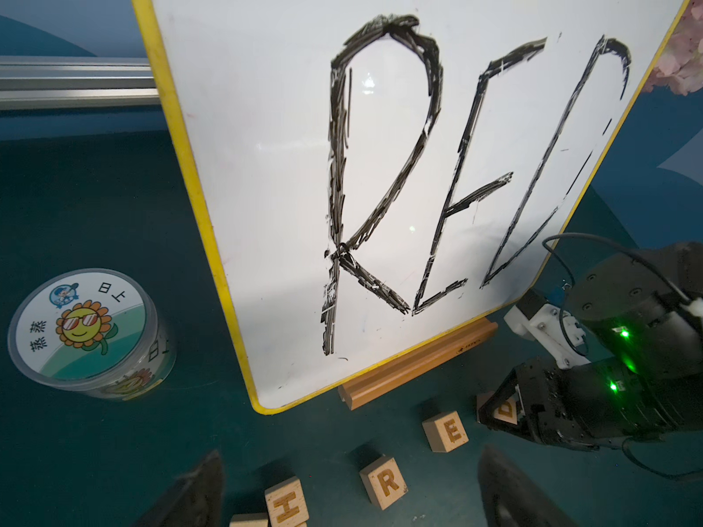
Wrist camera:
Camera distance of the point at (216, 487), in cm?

8.6 cm

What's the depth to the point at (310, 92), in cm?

12.9 cm

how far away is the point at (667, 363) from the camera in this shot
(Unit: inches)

6.6 in

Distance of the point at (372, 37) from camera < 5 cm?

No

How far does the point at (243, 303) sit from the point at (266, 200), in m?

0.058 m

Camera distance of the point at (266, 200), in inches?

5.6 in

